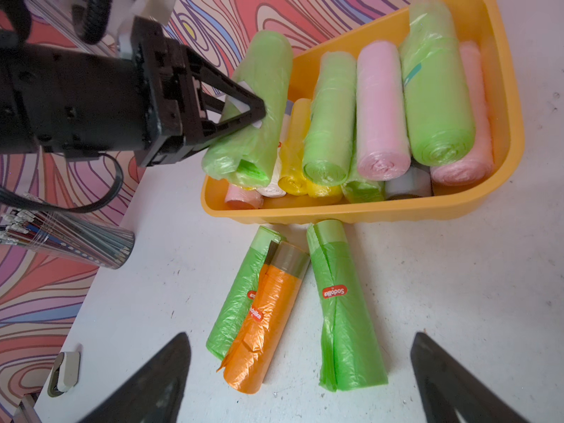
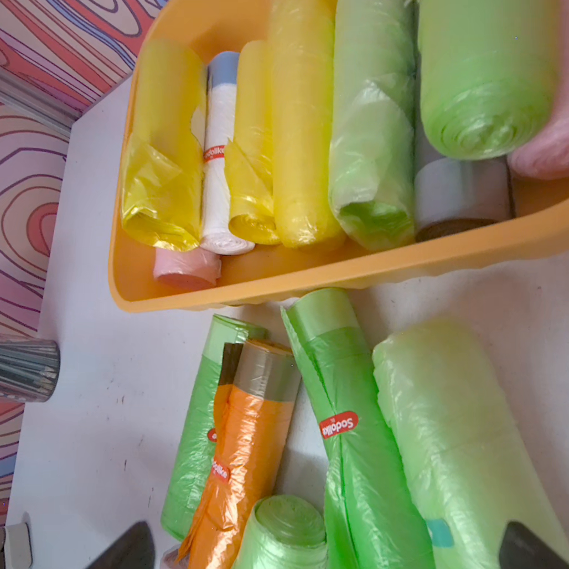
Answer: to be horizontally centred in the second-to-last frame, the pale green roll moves left.
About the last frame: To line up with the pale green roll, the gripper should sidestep right.
